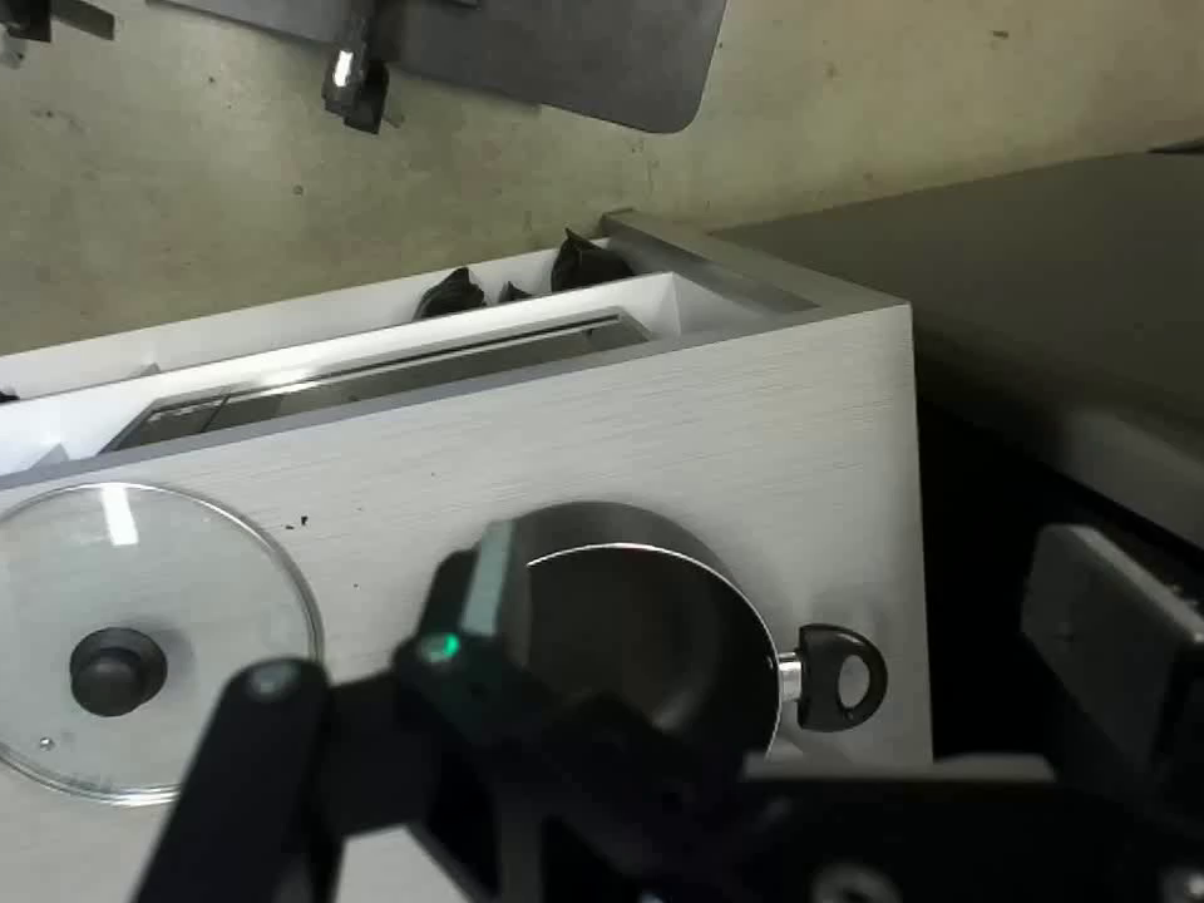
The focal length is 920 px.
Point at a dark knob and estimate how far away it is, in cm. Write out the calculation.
Pixel: (119, 662)
Edge pixels: (117, 627), (117, 715)
Span in pixels = 715 - 627 = 88 px
Actual span ≈ 5.6 cm
Depth = focal length × actual span / span in pixels = 920 × 5.6 / 88 = 58.5 cm
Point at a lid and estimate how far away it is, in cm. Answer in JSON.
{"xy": [119, 593], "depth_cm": 62.9}
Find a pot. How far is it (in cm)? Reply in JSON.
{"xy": [649, 631], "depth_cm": 68.4}
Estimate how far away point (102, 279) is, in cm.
143.9
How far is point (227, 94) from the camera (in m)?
1.386
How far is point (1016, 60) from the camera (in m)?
1.534
